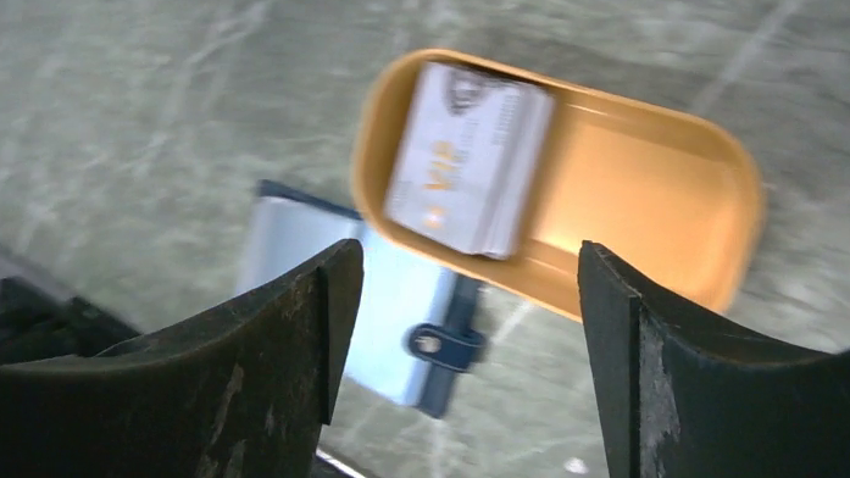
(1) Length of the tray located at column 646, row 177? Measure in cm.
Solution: 19.9 centimetres.
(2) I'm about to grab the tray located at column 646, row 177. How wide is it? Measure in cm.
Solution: 10.8 centimetres.
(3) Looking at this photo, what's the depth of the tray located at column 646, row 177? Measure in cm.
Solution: 26.4 centimetres.
